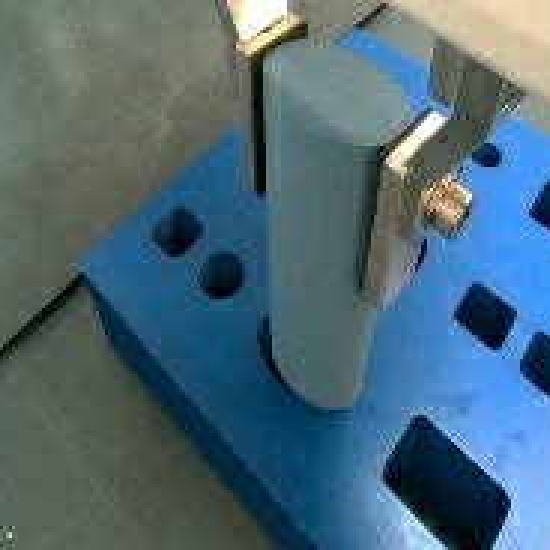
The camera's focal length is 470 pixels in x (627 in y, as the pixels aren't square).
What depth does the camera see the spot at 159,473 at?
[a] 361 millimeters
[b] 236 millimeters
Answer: [b] 236 millimeters
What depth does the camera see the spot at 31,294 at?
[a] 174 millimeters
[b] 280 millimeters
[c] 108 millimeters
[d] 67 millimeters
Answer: [b] 280 millimeters
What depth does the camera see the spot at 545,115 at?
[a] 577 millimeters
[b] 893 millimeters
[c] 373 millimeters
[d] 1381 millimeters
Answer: [c] 373 millimeters
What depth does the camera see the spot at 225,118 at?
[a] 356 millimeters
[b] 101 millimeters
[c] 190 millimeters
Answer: [a] 356 millimeters
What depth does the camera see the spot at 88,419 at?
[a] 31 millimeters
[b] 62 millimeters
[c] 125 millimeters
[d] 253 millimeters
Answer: [d] 253 millimeters
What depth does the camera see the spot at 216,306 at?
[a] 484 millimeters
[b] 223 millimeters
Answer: [b] 223 millimeters
